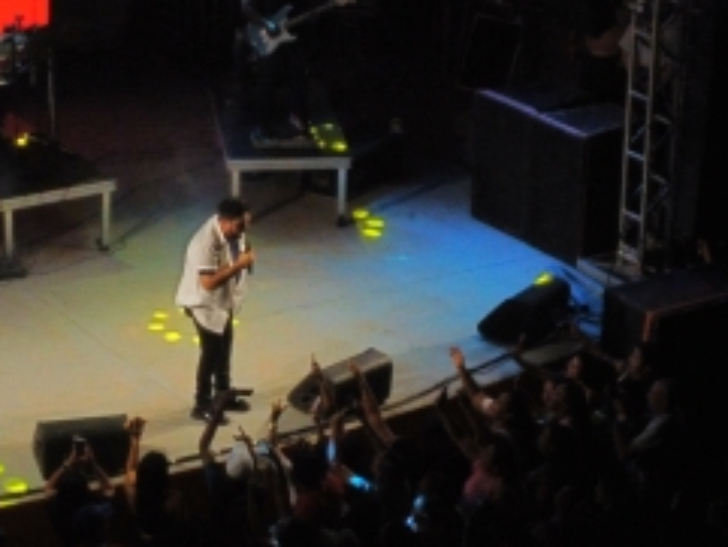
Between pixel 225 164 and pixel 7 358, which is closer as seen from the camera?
pixel 7 358

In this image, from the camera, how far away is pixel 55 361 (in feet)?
40.4

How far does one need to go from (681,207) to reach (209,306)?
3191 mm

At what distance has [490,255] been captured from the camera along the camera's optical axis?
46.0ft

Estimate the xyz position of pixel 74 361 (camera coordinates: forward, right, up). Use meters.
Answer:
(12.34, -1.55, -0.47)

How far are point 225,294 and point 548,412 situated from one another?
203cm

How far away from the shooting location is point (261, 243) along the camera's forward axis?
1404 centimetres

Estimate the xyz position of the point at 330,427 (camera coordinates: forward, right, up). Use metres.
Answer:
(10.88, -0.16, -0.72)

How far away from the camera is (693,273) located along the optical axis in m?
12.4

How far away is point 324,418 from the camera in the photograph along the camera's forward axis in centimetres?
1107

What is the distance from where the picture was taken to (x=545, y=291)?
42.0 feet

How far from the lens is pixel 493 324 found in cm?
1275

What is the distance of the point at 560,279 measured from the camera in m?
13.1

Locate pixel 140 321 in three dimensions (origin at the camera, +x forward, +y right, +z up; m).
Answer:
(12.88, -1.25, -0.27)

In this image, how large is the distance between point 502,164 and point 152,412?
136 inches

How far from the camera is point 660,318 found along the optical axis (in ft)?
38.6

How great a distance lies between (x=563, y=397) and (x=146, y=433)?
2.47m

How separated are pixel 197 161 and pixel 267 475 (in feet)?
17.5

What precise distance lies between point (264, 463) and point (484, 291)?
3257 millimetres
